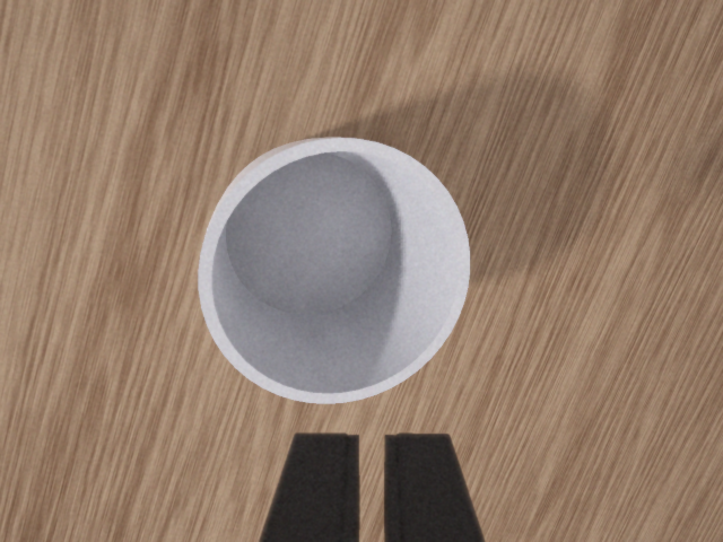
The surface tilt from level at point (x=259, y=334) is 86 degrees.
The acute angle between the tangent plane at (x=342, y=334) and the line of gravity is 5 degrees.
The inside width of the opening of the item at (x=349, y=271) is 2.2 inches.
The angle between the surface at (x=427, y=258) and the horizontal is 86 degrees.
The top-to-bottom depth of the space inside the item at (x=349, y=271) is 1.7 inches.
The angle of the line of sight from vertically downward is 21 degrees.
